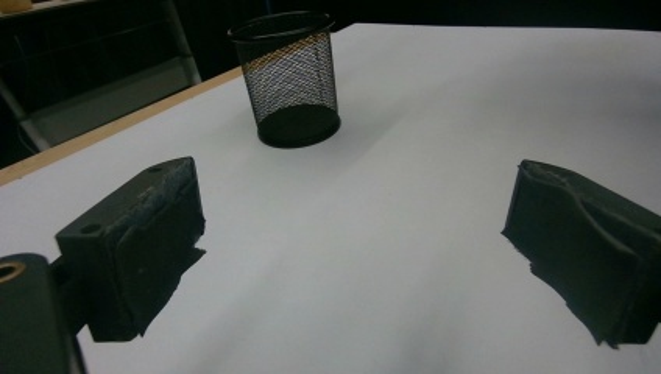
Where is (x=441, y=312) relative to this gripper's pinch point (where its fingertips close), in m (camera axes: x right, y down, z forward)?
(0.044, 0.059, 0.053)

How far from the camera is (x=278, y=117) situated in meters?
0.302

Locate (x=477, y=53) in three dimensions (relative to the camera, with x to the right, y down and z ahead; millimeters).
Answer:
(212, -193, 485)

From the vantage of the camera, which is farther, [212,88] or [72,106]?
[72,106]

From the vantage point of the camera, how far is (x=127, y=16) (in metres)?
1.522

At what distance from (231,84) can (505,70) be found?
0.364 m

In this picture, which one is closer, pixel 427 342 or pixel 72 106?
pixel 427 342

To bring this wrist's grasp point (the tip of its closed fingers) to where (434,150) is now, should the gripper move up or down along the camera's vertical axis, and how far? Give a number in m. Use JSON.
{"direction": "up", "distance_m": 0.033}

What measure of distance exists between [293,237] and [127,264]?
0.155 metres

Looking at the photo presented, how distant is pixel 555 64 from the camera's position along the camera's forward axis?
16.44 inches

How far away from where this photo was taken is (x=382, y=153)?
289 mm

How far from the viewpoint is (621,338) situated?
0.208ft

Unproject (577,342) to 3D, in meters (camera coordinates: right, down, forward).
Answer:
(0.107, 0.067, 0.145)

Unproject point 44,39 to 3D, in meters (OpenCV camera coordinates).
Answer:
(-1.151, -0.594, 1.351)

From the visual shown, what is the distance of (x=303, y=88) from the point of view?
0.285 m

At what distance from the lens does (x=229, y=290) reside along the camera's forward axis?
0.622ft

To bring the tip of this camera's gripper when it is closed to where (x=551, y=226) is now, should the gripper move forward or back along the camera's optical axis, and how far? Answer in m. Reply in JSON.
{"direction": "back", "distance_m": 0.035}

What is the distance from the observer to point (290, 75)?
0.910 ft

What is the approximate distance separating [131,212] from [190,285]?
14.4 centimetres

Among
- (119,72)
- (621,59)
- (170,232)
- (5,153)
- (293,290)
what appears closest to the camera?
(170,232)

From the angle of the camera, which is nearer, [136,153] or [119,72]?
[136,153]

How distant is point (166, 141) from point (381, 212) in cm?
25.3

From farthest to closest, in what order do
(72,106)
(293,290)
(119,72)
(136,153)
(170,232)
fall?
(119,72)
(72,106)
(136,153)
(293,290)
(170,232)

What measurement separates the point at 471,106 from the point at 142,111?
43.0cm

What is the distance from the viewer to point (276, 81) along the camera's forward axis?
0.281 m

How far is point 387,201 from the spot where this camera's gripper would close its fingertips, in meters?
0.129

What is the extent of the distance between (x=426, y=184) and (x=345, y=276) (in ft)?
0.329
